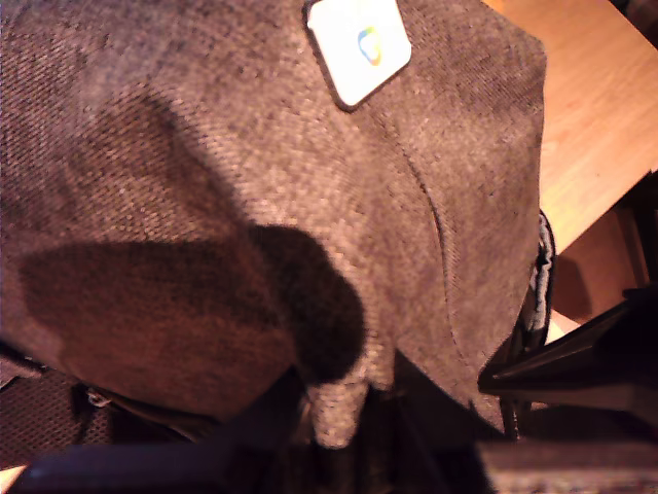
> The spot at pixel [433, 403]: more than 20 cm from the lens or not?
no
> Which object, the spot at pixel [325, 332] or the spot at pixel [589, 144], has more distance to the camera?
the spot at pixel [589, 144]
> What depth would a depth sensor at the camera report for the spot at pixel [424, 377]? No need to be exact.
11 cm
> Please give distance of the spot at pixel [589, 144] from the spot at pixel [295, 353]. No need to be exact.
53 cm
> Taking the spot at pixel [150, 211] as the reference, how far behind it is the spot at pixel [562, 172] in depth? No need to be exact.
38 cm
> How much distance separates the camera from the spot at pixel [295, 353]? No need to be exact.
10 cm
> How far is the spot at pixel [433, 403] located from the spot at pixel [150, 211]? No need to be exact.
8 cm
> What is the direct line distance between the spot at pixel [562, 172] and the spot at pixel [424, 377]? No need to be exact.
46 cm
